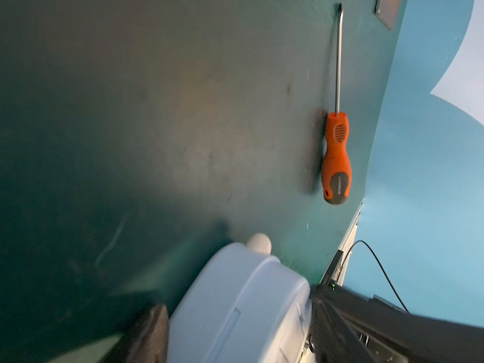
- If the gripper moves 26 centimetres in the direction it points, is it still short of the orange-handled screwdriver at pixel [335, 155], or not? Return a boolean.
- false
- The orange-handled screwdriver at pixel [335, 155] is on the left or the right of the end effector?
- right
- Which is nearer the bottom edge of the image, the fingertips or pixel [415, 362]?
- pixel [415, 362]
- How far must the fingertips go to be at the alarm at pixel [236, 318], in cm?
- about 0.5 centimetres
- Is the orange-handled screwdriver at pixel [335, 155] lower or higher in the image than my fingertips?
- higher
